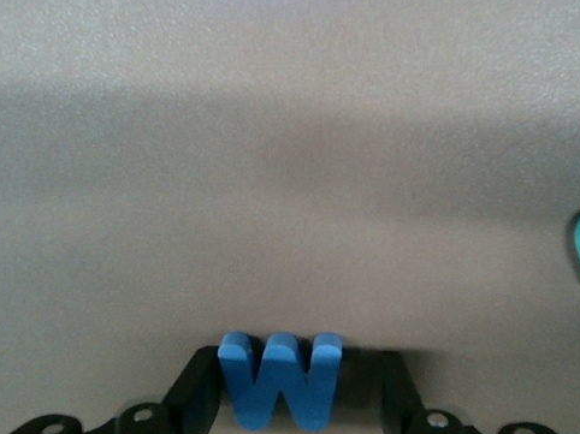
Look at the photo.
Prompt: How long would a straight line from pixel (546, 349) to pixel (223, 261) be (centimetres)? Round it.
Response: 11

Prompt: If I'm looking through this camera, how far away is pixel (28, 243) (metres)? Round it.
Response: 0.15

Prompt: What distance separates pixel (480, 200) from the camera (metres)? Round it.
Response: 0.13

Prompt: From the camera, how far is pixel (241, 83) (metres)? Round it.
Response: 0.13

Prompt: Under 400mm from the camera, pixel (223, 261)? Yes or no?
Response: yes

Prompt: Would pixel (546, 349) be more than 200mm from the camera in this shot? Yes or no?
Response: no

